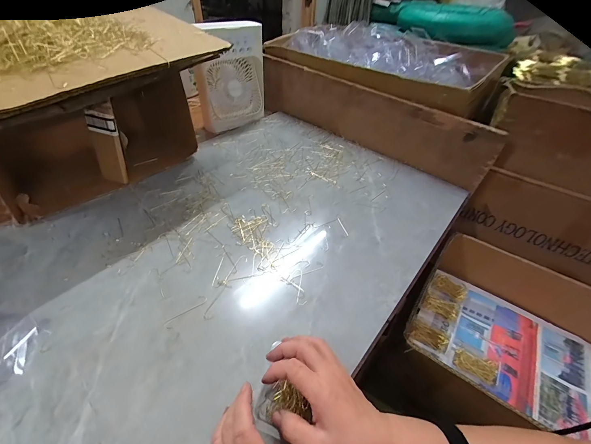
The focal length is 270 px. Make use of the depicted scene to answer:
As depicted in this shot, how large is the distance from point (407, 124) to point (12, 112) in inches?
28.24

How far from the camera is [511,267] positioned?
61.6cm

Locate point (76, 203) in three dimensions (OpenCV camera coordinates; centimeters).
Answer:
(-42.5, -3.5, 53.2)

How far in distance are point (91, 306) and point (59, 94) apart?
286 mm

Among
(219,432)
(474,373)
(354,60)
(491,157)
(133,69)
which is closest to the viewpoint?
(219,432)

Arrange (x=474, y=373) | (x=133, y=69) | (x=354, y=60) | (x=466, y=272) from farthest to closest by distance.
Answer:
(x=354, y=60)
(x=466, y=272)
(x=474, y=373)
(x=133, y=69)

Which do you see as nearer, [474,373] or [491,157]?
[474,373]

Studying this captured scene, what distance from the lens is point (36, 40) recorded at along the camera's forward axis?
0.379 metres

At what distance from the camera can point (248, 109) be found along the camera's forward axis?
2.763 ft

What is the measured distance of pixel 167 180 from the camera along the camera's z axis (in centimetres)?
60.3

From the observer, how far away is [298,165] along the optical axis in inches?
26.99

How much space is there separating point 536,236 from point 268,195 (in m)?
0.645

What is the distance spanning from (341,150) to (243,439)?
67.0 centimetres

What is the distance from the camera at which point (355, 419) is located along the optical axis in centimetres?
26.2

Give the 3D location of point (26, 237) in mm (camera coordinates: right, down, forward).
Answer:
(-460, 26, 469)

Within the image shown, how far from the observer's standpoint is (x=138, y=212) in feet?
1.725

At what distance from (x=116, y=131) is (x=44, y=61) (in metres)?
0.159

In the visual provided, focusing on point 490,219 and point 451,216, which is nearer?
point 451,216

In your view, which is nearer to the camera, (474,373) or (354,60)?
(474,373)

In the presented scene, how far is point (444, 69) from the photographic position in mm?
756

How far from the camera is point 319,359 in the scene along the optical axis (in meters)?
0.298

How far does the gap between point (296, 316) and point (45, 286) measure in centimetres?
37.1

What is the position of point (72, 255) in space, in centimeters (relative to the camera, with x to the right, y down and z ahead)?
(-36.5, 5.5, 44.8)
